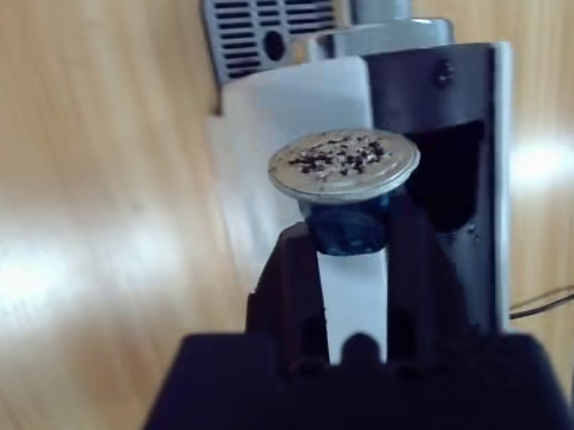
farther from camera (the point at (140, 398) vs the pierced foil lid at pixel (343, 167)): point at (140, 398)
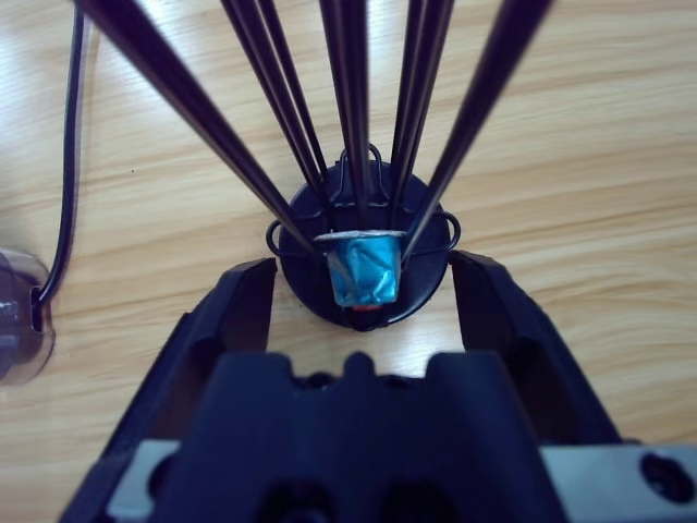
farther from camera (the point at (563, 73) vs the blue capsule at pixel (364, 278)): point at (563, 73)
